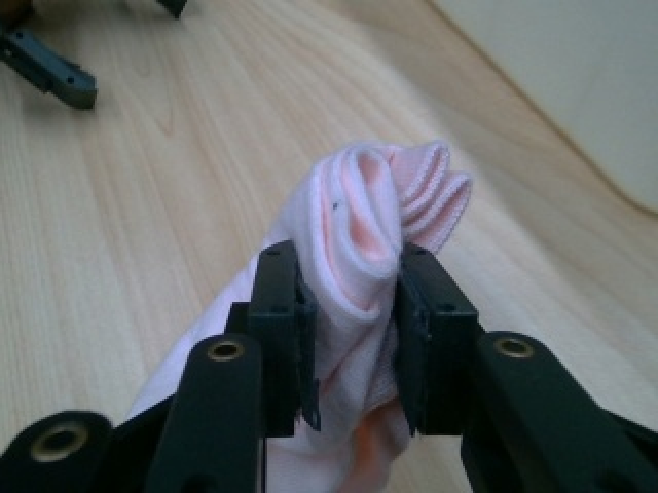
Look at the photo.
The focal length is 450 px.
range to point <603, 187>	7.1 in
3D dist point <377, 325> to point <432, 235>	1.3 in
point <144, 204> to point <603, 187> dist	7.4 in
point <533, 280> camera depth	6.4 in
